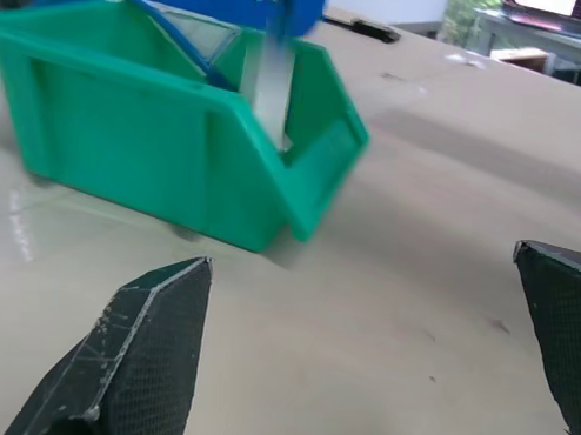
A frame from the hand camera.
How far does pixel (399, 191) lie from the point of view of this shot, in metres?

0.297

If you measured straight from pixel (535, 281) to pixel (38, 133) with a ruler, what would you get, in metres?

0.238

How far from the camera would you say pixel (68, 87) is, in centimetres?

22.0

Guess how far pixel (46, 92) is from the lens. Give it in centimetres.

22.7

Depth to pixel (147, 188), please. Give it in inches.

9.1

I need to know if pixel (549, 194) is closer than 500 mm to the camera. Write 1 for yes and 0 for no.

1

